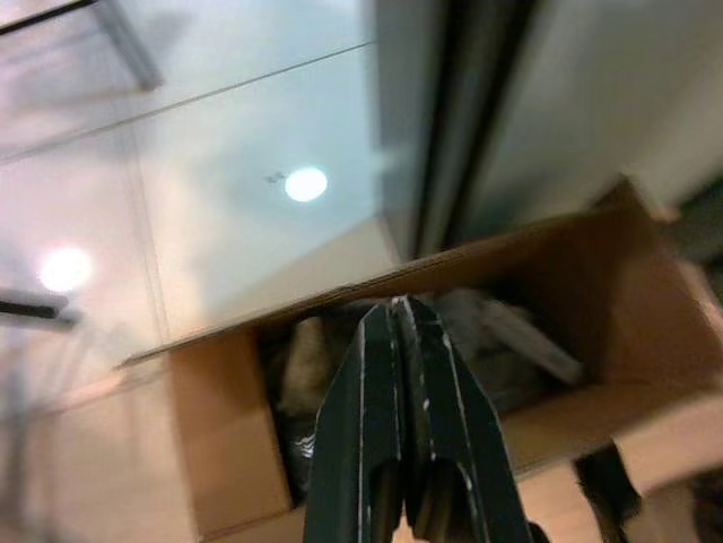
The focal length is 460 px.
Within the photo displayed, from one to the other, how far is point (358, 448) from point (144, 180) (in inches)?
35.61

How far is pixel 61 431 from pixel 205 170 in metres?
0.499

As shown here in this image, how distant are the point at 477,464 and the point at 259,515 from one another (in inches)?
15.42

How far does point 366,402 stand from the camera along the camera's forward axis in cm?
7.3

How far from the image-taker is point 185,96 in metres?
0.896

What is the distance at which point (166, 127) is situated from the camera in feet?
2.886

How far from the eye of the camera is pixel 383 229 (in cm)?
81.9

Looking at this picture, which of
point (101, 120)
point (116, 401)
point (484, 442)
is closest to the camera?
point (484, 442)

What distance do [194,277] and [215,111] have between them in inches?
12.96

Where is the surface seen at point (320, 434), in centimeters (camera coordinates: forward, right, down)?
(7.3, -0.7, 2.6)

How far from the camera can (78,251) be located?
81.7cm

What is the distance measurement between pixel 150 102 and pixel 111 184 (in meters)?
0.183

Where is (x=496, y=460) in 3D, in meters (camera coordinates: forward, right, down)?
(0.066, 0.019, 0.027)

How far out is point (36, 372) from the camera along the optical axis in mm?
764

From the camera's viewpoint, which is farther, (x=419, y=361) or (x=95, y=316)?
(x=95, y=316)

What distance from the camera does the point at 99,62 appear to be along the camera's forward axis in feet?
3.056

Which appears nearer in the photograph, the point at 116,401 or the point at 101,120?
the point at 116,401

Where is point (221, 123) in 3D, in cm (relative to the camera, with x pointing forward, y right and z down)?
(87.6, -27.2, -28.1)

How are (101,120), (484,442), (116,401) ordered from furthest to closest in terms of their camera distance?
(101,120) > (116,401) > (484,442)

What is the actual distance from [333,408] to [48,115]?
107.9 cm

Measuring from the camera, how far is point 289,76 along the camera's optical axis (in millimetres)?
896

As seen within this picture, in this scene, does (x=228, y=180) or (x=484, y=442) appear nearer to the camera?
(x=484, y=442)

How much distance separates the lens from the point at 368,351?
0.082 meters
